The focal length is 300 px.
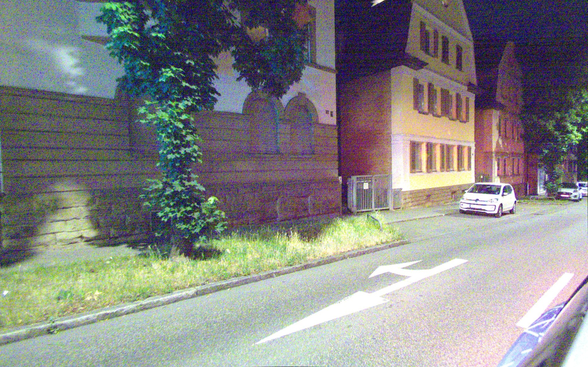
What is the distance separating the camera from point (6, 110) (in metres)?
5.56

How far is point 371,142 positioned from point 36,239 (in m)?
14.0

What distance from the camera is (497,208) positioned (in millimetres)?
13098

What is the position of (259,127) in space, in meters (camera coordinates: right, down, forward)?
(-0.94, -1.57, 9.36)

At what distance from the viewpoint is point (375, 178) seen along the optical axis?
15914 mm

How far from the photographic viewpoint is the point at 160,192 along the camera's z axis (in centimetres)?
477

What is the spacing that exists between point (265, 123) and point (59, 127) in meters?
5.18

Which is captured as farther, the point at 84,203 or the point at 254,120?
the point at 254,120

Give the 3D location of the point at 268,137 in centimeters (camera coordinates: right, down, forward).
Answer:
(-68, -130, 957)

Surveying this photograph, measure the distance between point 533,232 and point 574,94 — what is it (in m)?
18.4

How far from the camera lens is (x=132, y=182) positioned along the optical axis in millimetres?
6928

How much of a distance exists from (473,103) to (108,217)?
2186 centimetres

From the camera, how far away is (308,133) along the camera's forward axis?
1072 centimetres

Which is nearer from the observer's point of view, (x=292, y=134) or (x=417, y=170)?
(x=292, y=134)

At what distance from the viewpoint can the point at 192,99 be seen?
486 cm

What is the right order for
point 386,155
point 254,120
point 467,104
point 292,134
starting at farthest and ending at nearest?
point 467,104
point 386,155
point 292,134
point 254,120

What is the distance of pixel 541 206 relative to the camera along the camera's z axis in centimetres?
1849

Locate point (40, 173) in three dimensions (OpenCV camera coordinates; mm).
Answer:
(-4826, -124, 5876)

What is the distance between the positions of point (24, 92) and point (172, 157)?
360 centimetres

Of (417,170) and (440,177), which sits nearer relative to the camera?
(417,170)

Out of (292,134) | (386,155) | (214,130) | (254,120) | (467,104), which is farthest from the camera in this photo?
(467,104)

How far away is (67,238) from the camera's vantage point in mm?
6117

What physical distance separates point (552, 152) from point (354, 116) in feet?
54.5
